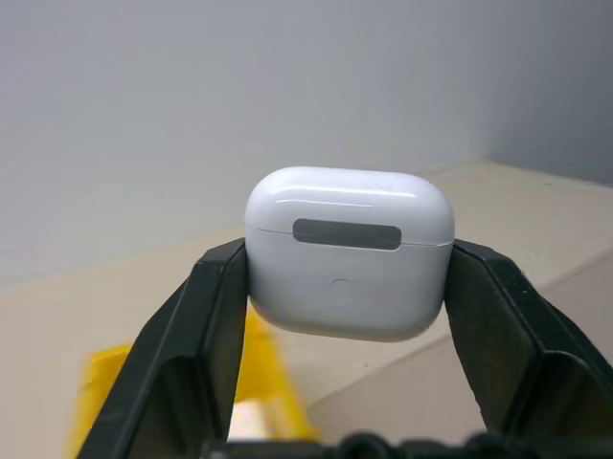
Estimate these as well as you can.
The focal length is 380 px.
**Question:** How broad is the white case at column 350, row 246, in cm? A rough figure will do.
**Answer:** 5 centimeters

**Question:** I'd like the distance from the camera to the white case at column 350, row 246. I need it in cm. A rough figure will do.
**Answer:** 9 centimeters

